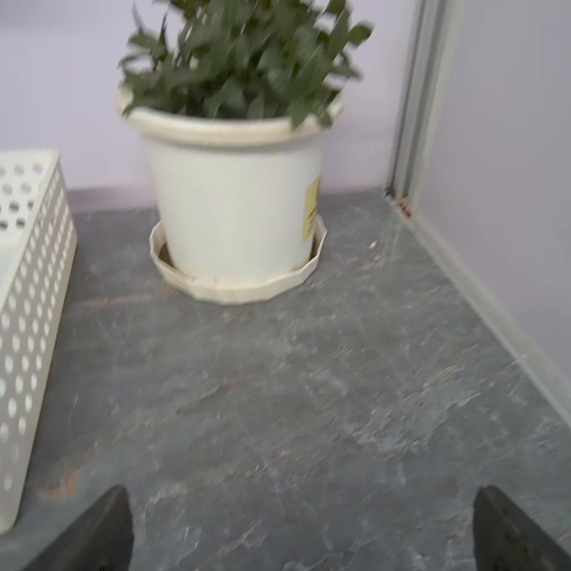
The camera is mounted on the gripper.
If the image is split into two equal columns numbered 0 and 1 from the right, which holds the white basket at pixel (19, 325), column 0 or column 1? Answer: column 1
Panning which way, right or left, would be a mistake if you want the white basket at pixel (19, 325) centred in the shot? Answer: right
